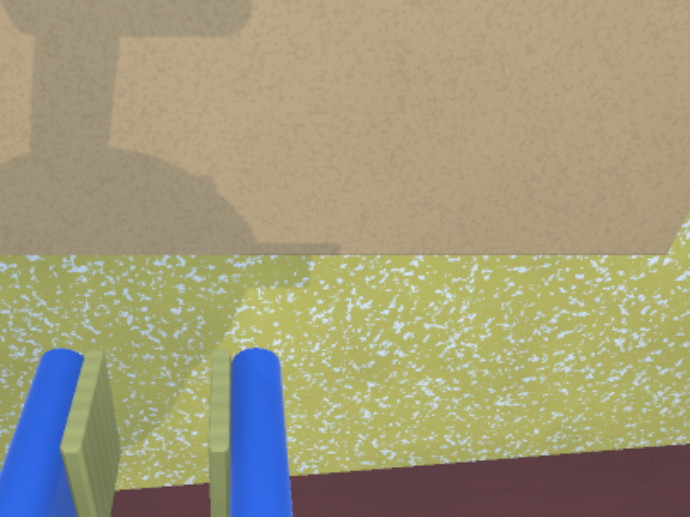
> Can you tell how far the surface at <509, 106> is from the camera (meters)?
0.168 m
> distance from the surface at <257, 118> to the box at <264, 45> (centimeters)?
1.8 cm
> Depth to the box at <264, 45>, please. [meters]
0.148 m
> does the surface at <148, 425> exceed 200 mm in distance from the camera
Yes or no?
yes
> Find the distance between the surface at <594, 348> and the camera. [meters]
0.278 m
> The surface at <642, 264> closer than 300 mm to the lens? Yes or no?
yes
